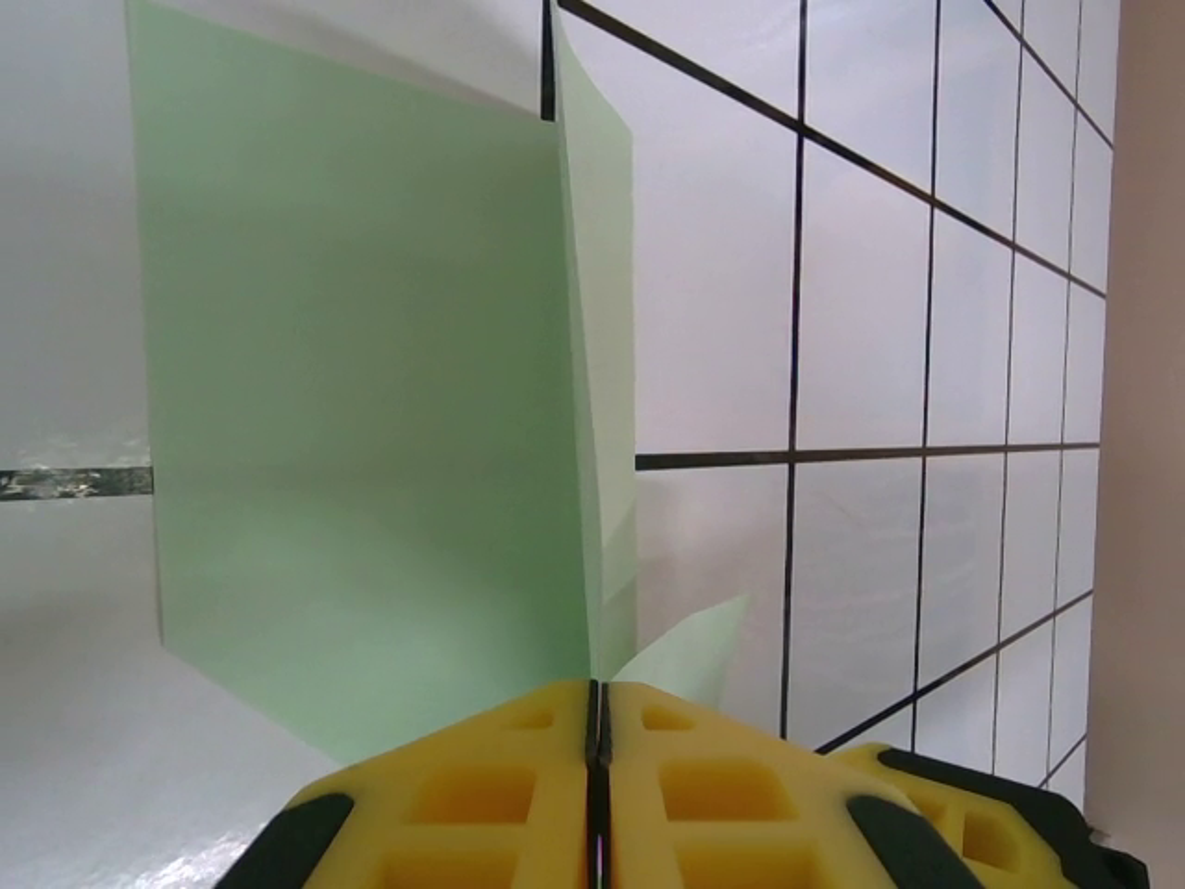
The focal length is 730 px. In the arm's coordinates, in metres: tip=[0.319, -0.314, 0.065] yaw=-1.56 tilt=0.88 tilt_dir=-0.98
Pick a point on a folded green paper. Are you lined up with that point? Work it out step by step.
Folded green paper: pixel (352, 371)
Going straight down, the gripper lands at: (380, 631)
Gap right in the image ≈ -0.005 m
Gap up in the image ≈ 0.047 m
Image right, in the arm's axes = (cos(yaw), sin(yaw)) = (cos(-1.56), sin(-1.56)) = (0.011, -1.000)
Image up, in the arm's axes = (-sin(yaw), cos(yaw)) = (1.000, 0.011)
Move = gap right × image right + gap up × image up = -0.005 × (0.011, -1.000) + 0.047 × (1.000, 0.011) = (0.047, 0.006) m
Goal = tip + move = (0.319, -0.314) + (0.047, 0.006) = (0.366, -0.308) m
Length of the move = √(0.047² + 0.006²) = 0.047 m
Lined up (within 0.02 m)? 0.047 ≥ 0.02, so no
